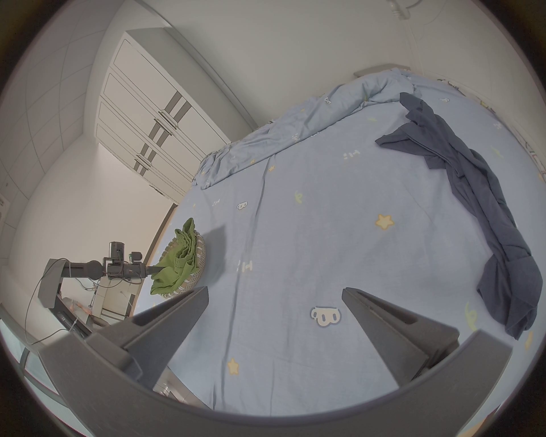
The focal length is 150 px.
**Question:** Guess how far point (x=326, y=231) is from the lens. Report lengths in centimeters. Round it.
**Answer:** Depth: 30 centimetres.

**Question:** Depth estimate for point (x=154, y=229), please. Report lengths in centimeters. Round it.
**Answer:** I'd say 290 centimetres.

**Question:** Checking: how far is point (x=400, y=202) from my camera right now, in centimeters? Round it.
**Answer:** That's 24 centimetres.

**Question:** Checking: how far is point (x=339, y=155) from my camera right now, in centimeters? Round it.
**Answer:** Maybe 41 centimetres.

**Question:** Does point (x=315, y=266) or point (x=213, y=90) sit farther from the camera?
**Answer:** Point (x=213, y=90) is the more distant one.

